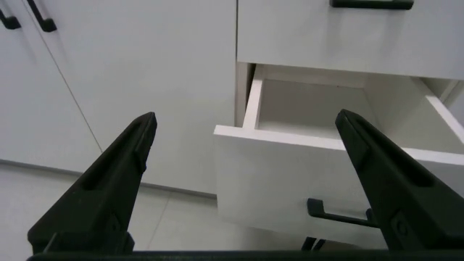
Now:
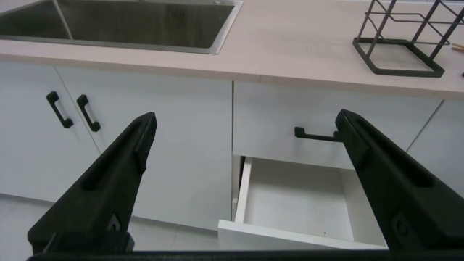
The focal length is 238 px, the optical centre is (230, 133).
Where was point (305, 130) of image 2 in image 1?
[346, 0]
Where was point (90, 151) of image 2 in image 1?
[50, 74]
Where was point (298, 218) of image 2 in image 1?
hidden
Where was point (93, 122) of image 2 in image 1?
[44, 18]
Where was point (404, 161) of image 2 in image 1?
on the gripper
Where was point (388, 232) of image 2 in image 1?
on the gripper
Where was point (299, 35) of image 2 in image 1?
out of view
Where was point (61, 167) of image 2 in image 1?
[19, 107]
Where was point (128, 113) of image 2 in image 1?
out of view
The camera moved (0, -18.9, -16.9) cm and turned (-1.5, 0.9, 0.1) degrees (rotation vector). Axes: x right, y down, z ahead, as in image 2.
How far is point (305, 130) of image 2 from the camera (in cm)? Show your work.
In image 1: (346, 0)
Lens distortion: small
With the camera's turn undone = (346, 0) rotated by (1.5, -0.9, -0.1) degrees = (343, -7)
Disparity in y = -7 - 130 = -137 px
Pixels from centre = -7 - 133 = -140 px
Depth = (focal length * move down - pixels from centre * move ahead) / disparity = (238 * (-18.9) - (-140) * (-16.9)) / (-137) = (-4498.2 - 2366) / (-137) = -6864.2 / (-137) = 50.1 cm
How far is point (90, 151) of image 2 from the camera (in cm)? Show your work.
In image 1: (50, 74)
Lens distortion: small
With the camera's turn undone = (50, 74) rotated by (1.5, -0.9, -0.1) degrees = (43, 67)
Disparity in y = 67 - 151 = -84 px
Pixels from centre = 67 - 133 = -66 px
Depth = (focal length * move down - pixels from centre * move ahead) / disparity = (238 * (-18.9) - (-66) * (-16.9)) / (-84) = (-4498.2 - 1115.4) / (-84) = -5613.6 / (-84) = 66.8 cm
